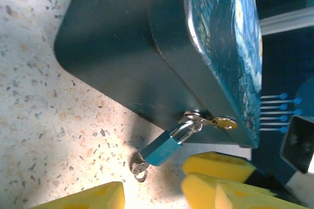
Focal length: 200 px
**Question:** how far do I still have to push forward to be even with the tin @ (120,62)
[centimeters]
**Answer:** 2.0 cm

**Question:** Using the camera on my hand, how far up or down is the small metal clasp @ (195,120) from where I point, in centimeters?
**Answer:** 1.2 cm up

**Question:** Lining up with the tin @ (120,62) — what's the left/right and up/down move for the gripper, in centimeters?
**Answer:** 2.1 cm to the left / 5.5 cm up

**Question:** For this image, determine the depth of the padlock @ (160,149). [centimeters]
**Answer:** 13.6 cm

